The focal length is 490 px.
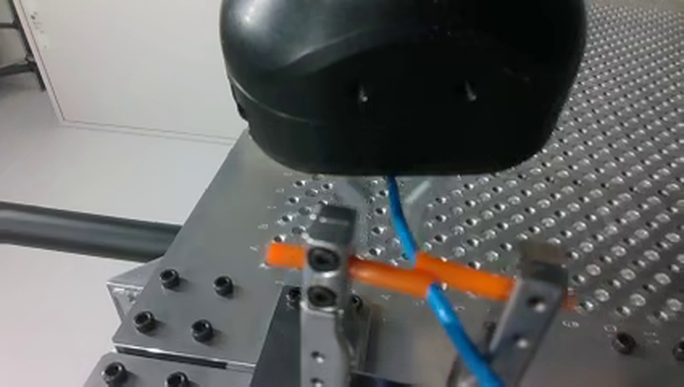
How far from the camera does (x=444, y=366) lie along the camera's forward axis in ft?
0.794

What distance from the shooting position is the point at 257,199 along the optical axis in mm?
335

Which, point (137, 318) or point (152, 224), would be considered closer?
point (137, 318)

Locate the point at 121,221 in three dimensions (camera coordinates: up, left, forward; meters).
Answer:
(-0.009, 0.162, 0.353)

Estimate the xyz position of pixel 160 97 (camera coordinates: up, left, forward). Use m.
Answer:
(0.346, 0.582, 1.531)

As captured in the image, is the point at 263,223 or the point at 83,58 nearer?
the point at 263,223

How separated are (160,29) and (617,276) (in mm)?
1397

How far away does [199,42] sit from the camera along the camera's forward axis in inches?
54.72

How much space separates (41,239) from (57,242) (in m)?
0.012

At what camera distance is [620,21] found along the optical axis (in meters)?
0.652

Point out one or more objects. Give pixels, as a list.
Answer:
- orange strip [471,278]
- blue cable [412,242]

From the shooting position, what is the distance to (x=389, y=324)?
25.9 centimetres

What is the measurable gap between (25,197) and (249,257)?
137.5cm

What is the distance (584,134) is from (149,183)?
1.286m

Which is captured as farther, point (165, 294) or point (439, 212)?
point (439, 212)

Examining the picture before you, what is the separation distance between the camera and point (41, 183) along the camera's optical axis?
142.2 centimetres

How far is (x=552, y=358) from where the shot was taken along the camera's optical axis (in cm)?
24.9

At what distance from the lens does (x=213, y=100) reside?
4.950ft
